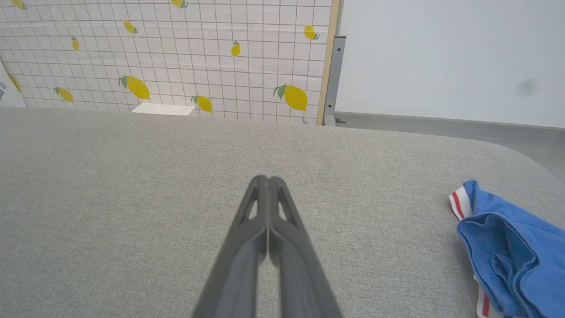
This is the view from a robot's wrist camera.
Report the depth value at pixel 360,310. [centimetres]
The camera is 21.5 centimetres from pixel 360,310.
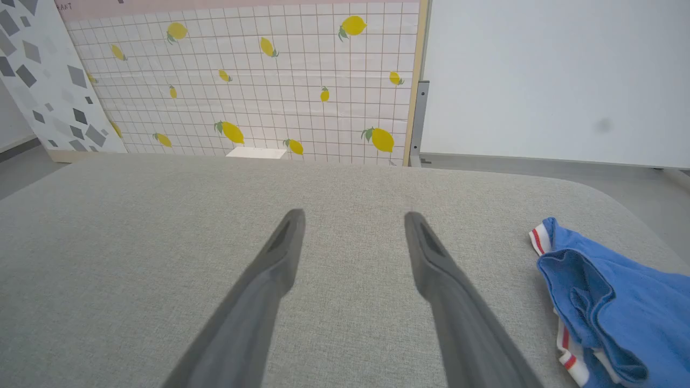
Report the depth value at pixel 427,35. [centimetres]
The camera is 79.5 centimetres from pixel 427,35.
